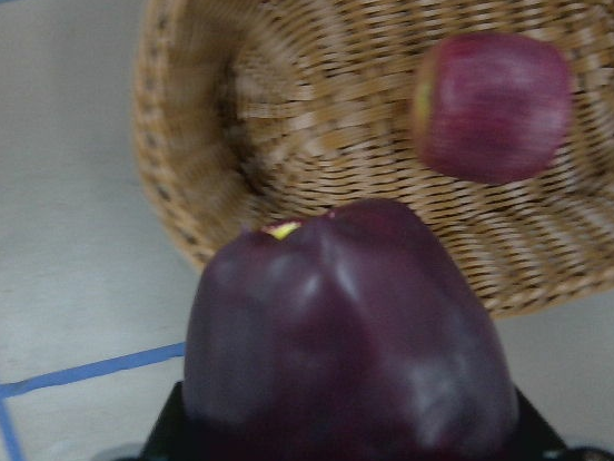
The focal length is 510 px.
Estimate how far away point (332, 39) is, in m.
0.299
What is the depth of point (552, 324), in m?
0.346
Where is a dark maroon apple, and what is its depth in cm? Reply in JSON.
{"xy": [344, 343], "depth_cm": 11.5}
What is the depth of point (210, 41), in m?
0.274
